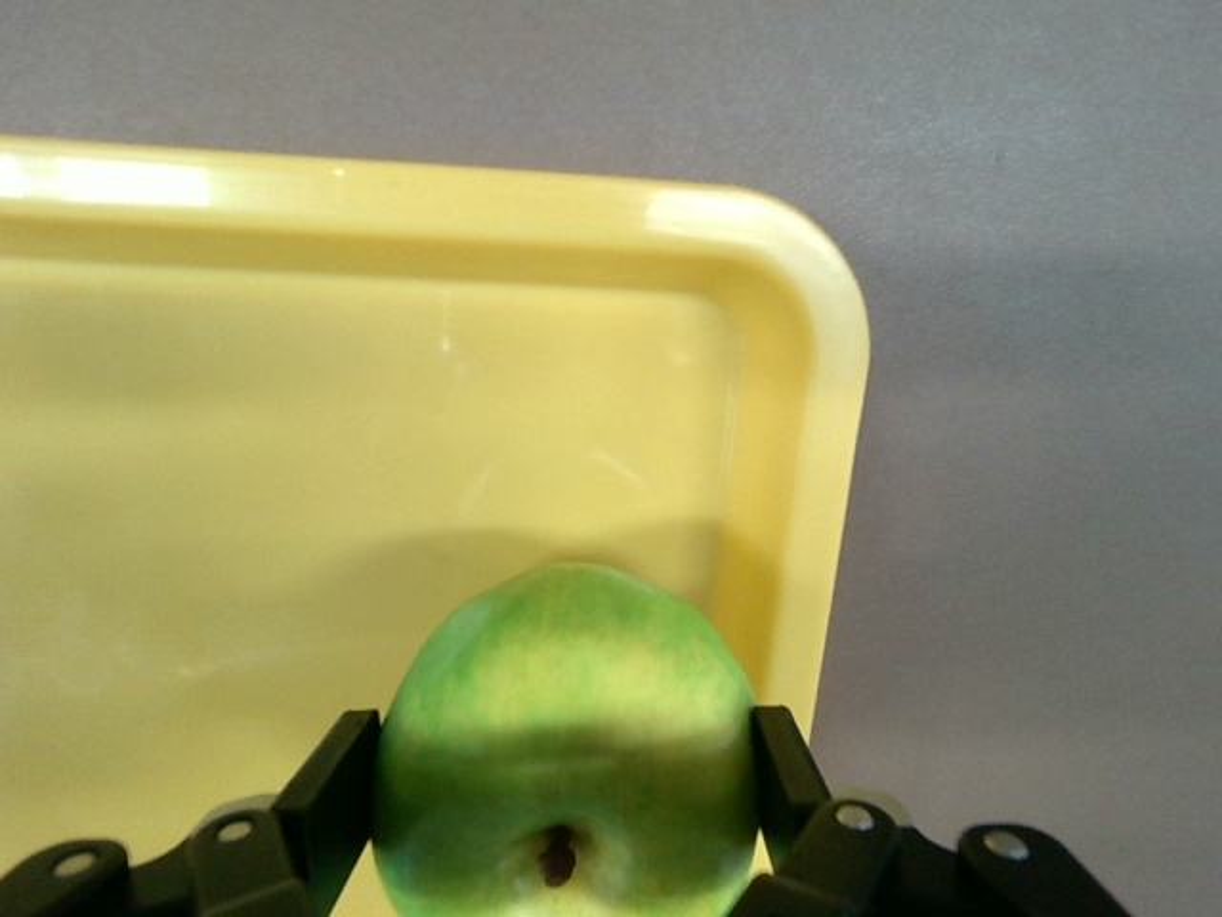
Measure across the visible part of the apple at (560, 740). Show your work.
Physical span ~ 7.0 cm
Opposite edges: (380, 740), (751, 740)
Span in the image = 751 - 380 = 371 px
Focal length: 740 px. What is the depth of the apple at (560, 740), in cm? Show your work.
Depth = focal length * physical span / span in the image = 740 * 7.0 / 371 = 14.0 cm
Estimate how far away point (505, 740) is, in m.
0.13
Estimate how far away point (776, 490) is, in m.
0.17
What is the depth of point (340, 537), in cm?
18.9
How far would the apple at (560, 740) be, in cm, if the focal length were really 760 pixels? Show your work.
Depth = focal length * physical span / span in the image = 760 * 7.0 / 371 = 14.3 cm
